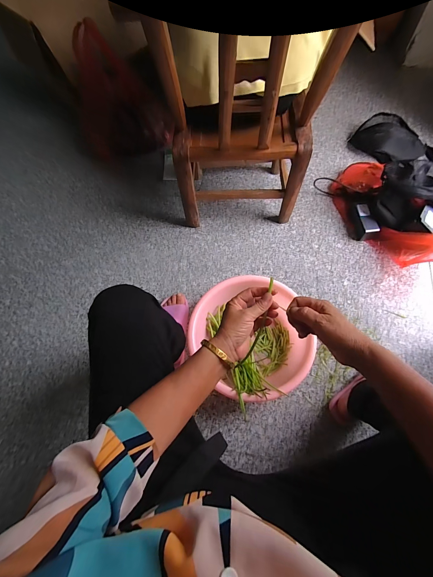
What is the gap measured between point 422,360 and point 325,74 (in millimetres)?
729

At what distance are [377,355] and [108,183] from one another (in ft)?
3.615

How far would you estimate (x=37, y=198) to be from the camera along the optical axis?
1050mm

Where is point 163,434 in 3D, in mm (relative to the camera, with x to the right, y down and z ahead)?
(-64, 176, 309)

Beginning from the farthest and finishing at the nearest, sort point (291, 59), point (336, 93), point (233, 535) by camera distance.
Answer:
1. point (336, 93)
2. point (291, 59)
3. point (233, 535)

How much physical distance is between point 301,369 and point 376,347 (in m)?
0.342

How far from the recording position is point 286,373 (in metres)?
0.703

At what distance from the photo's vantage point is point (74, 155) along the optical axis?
45.35 inches

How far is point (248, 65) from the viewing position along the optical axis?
0.446 meters

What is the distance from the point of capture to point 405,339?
726 millimetres

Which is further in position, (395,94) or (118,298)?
(395,94)

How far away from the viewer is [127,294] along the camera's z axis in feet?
1.257

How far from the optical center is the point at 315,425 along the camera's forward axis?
25.81 inches

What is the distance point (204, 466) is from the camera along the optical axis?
0.347 m

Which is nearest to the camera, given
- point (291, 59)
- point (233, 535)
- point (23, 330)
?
point (233, 535)

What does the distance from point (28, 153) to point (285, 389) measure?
4.898 feet

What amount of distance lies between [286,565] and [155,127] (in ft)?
3.980

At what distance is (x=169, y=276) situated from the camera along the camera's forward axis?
2.821ft

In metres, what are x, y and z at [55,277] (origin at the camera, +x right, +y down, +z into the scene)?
(-0.552, -0.037, 0.881)

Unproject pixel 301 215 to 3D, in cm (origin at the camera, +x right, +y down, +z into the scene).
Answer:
(30.5, -26.4, 92.3)

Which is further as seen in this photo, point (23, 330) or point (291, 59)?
point (23, 330)

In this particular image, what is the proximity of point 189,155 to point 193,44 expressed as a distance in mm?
211

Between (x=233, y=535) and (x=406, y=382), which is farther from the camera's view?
(x=406, y=382)
